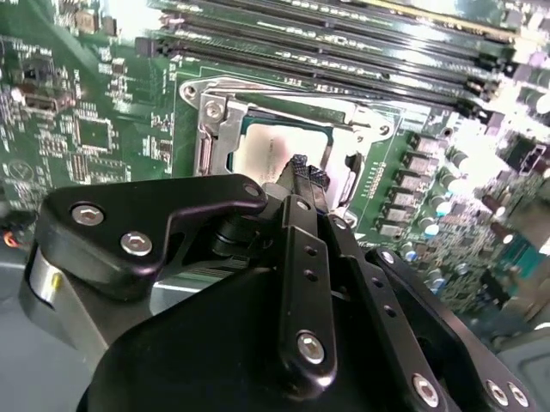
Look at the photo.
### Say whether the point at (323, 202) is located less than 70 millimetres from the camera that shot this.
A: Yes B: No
B

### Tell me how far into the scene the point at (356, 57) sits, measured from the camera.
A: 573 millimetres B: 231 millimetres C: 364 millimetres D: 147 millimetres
D

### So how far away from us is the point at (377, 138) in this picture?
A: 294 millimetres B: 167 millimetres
B

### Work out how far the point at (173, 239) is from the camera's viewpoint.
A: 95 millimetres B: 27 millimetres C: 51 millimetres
A

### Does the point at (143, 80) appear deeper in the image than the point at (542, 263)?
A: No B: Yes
A

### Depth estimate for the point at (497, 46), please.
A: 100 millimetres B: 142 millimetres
B

